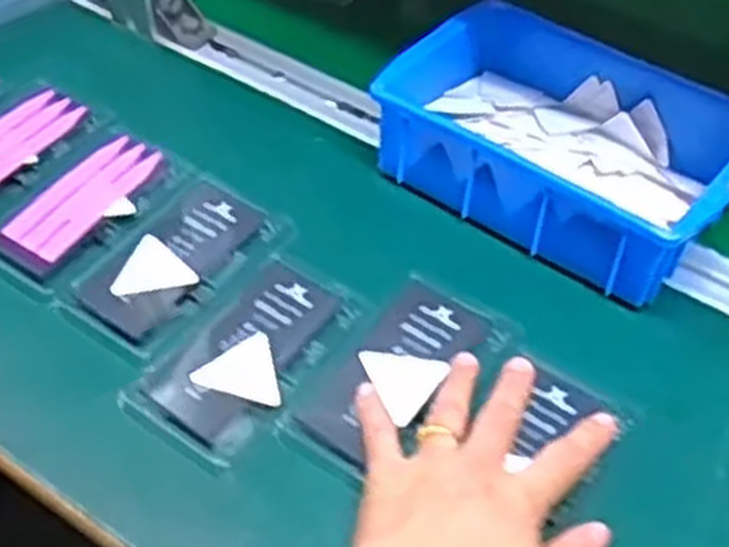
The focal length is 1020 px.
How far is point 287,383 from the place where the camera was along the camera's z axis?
52.8 centimetres

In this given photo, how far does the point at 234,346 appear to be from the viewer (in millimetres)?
541

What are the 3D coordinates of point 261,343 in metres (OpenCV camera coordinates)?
(-0.055, 0.037, 0.543)

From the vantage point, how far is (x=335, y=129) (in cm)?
66.4

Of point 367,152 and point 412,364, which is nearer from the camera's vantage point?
point 412,364

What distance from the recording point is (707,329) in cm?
56.8

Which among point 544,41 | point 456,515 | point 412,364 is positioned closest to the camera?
point 456,515

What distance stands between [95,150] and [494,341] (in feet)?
0.907

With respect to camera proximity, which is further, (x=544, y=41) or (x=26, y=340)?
(x=544, y=41)

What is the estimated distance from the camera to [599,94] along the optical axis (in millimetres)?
647

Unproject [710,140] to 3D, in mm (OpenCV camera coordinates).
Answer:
(207, -80, 623)

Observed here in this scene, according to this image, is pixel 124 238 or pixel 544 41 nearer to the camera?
pixel 124 238

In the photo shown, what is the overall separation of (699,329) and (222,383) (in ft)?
0.855

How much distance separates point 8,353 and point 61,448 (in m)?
0.068

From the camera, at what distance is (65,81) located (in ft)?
2.294

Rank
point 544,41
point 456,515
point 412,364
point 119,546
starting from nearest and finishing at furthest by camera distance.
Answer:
point 456,515
point 119,546
point 412,364
point 544,41

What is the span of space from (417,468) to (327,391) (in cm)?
8.1

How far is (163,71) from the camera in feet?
2.331

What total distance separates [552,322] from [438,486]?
0.489 feet

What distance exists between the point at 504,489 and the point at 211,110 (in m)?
0.355

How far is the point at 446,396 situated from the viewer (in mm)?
503

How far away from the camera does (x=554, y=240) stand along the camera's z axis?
577 millimetres

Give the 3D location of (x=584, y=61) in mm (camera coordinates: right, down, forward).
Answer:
(138, -132, 646)
